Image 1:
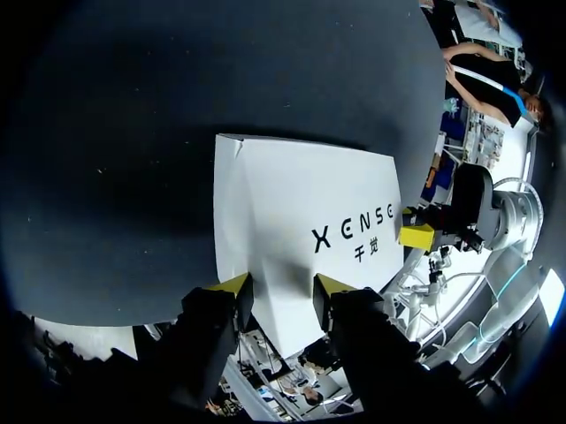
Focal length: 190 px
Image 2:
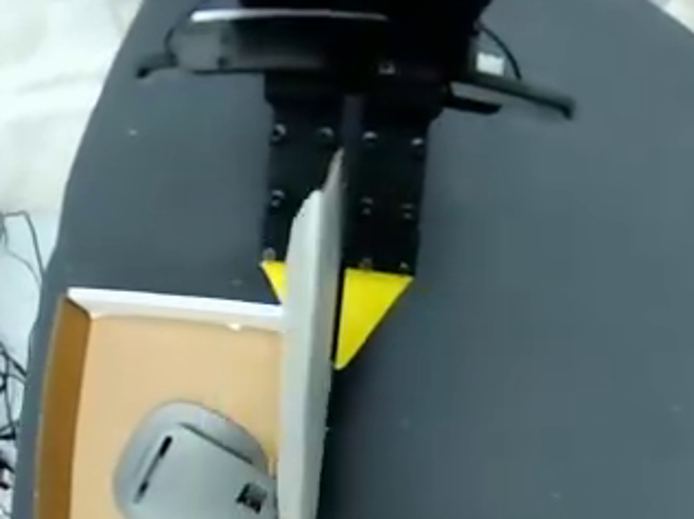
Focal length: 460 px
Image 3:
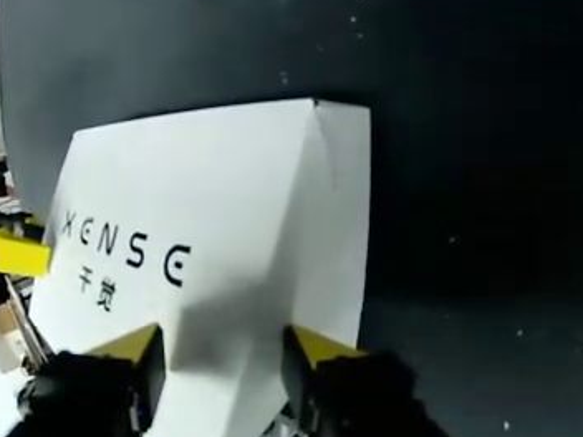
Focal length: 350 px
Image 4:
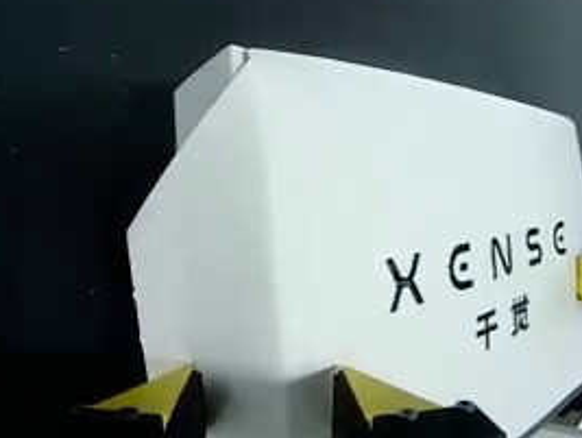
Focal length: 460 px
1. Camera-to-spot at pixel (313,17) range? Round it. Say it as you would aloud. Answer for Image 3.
thirteen centimetres
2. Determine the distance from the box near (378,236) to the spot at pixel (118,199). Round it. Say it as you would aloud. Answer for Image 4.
seven centimetres
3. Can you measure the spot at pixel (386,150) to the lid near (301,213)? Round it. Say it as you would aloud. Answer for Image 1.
twenty-three centimetres
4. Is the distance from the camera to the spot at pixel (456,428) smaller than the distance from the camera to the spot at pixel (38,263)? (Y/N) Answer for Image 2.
Y
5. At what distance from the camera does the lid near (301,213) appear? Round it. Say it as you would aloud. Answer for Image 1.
eleven centimetres
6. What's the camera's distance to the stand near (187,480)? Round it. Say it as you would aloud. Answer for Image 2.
twenty-one centimetres
